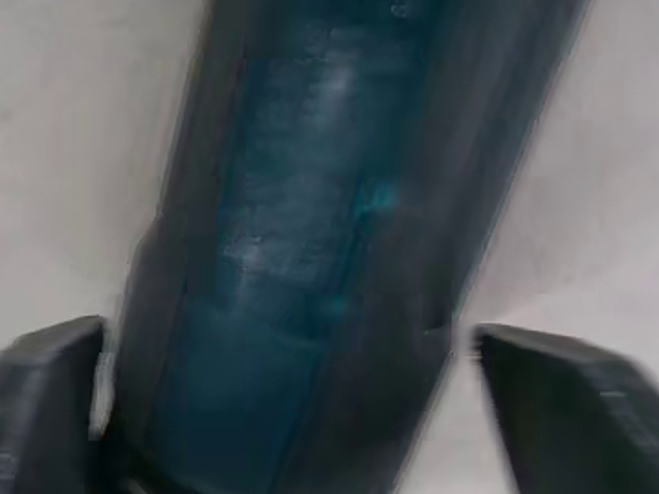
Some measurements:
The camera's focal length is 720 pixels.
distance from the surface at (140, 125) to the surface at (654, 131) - 6.4 cm.
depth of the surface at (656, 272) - 9.9 cm.
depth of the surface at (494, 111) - 7.3 cm.
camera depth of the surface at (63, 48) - 9.0 cm.
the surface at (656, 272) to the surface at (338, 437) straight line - 4.9 cm.
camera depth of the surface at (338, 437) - 8.0 cm.
